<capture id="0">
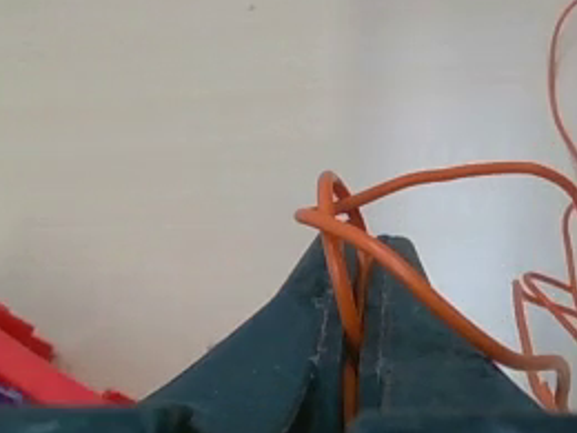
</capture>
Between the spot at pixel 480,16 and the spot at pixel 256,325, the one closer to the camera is the spot at pixel 256,325.
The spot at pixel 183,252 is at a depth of 14.6 inches.
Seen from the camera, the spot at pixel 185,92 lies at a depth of 16.0 inches.
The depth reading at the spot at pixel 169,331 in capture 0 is 14.1 inches.
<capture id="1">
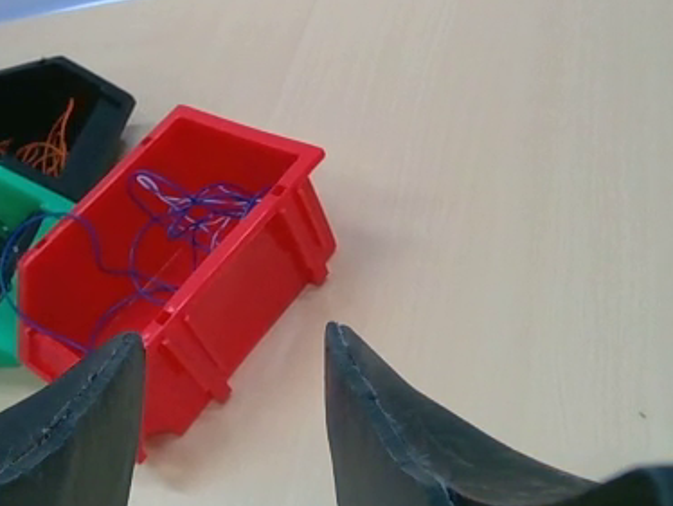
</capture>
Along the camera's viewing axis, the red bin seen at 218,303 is 13.9 inches out.
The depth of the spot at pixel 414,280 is 15.8 inches.
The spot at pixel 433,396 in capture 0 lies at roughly 3.1 inches from the camera.
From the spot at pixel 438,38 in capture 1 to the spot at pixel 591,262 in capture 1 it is 9.3 inches.
